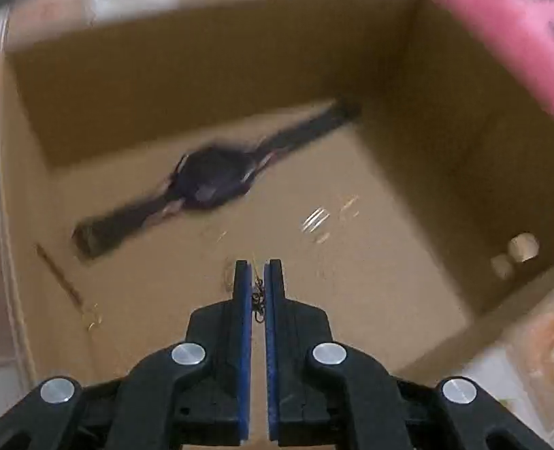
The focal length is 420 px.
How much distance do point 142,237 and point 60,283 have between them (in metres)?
0.074

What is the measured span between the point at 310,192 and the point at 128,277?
5.37 inches

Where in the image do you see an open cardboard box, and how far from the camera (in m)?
(513, 119), 0.251 m

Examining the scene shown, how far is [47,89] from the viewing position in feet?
0.688

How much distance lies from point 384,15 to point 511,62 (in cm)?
10.2

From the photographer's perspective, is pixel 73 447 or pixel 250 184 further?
pixel 250 184

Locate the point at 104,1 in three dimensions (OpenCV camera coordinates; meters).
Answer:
(-0.188, -0.239, 0.382)

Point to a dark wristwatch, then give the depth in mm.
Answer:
[211, 173], 272 mm

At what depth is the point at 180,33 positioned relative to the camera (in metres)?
0.224

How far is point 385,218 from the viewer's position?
0.973 feet

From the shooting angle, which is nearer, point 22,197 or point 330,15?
point 22,197

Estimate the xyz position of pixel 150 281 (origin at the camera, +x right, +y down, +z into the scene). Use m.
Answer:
(-0.076, 0.035, 0.246)

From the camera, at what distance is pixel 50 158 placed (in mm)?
254

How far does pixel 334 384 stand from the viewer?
81 mm

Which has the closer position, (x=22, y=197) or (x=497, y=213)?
(x=22, y=197)

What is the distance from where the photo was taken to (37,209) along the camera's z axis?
0.620 ft

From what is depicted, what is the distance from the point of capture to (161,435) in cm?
6.4

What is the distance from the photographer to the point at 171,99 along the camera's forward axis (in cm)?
26.4
